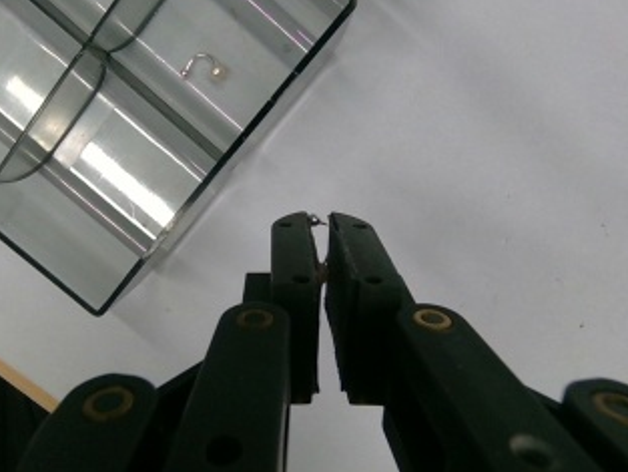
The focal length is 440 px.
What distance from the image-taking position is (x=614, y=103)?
0.545 ft

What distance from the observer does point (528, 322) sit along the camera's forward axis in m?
0.182

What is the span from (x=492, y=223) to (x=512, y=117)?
40 mm

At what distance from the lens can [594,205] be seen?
0.174 meters

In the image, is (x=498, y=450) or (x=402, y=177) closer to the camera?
(x=498, y=450)

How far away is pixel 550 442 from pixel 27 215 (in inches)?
7.45

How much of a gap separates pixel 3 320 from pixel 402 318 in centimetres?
18.5

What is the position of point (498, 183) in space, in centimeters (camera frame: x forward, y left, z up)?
(17.1, -7.0, 2.0)

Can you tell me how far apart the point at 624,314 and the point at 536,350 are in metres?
0.036

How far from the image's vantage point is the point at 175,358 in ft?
0.603

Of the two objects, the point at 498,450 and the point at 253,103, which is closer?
the point at 498,450

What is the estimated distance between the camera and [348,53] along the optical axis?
0.526 feet

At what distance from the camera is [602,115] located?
16.7 centimetres

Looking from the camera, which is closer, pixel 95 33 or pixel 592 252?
pixel 95 33

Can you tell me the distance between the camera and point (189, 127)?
16.4 cm

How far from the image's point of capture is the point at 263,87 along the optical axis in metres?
0.162

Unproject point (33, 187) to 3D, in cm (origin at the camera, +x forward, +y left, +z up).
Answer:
(16.7, 11.3, 1.9)
